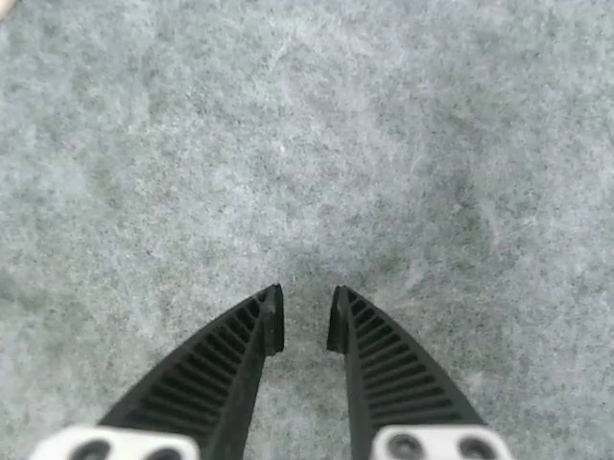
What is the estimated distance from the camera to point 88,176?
5.61 inches

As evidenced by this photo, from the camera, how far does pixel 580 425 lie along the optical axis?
0.514 feet

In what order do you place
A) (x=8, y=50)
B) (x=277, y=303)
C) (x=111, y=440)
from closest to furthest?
(x=111, y=440), (x=277, y=303), (x=8, y=50)

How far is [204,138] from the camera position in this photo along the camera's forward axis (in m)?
0.15

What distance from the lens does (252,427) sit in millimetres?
140

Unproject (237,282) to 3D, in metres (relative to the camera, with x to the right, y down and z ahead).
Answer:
(-0.027, 0.018, 0.146)

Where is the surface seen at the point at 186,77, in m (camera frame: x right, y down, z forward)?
(-0.045, -0.053, 0.150)

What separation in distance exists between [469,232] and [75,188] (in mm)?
136

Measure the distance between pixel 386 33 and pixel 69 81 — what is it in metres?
0.11

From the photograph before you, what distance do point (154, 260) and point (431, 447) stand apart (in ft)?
0.34

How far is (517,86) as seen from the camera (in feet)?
0.54

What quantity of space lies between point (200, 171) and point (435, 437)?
110 millimetres

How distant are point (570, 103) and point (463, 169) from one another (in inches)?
2.05

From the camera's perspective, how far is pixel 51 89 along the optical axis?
14.3 centimetres

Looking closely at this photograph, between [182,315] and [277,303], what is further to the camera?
[182,315]

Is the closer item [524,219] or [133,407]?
[133,407]

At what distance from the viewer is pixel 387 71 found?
0.524 ft

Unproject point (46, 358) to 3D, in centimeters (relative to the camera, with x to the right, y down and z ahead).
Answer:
(-8.4, 4.0, 13.5)

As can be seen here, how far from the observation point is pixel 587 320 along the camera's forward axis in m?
0.16

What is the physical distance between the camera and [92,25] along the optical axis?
0.15m

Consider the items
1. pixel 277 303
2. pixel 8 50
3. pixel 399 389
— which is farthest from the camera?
pixel 8 50

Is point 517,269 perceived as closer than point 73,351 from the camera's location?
No

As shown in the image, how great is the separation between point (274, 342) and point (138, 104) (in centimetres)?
9.3
